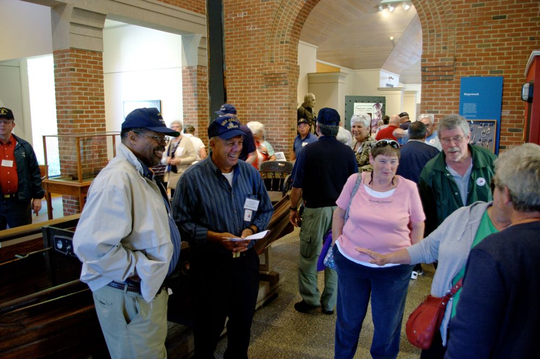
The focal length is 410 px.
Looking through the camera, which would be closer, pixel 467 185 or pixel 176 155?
pixel 467 185

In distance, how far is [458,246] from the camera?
1.61 metres

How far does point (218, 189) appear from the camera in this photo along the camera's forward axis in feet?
7.87

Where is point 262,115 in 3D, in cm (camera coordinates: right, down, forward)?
(-17, -141, 905)

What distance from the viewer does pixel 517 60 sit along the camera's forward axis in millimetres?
6629

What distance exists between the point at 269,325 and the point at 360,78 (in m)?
13.7

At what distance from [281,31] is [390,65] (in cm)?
879

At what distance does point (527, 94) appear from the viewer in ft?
12.9

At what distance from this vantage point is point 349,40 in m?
14.3

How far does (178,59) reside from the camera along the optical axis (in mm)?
10094

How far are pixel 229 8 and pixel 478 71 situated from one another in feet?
17.5

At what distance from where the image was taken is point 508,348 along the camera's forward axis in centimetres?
120

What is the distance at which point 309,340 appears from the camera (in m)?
3.21

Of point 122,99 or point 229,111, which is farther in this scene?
point 122,99

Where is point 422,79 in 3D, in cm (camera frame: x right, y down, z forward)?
(268, -175, 723)

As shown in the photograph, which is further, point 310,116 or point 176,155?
point 310,116

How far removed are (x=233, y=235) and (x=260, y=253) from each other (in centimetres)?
127

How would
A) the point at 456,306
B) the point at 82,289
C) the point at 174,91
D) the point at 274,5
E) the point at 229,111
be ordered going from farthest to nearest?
the point at 174,91 > the point at 274,5 > the point at 229,111 > the point at 82,289 > the point at 456,306

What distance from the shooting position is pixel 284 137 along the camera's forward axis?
29.1 ft

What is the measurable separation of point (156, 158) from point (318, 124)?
176 centimetres

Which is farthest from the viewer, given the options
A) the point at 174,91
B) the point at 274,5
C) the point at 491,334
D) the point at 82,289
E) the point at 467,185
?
the point at 174,91

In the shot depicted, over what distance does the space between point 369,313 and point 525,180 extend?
277 centimetres

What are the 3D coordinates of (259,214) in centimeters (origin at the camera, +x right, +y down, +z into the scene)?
(-7, 23, 265)
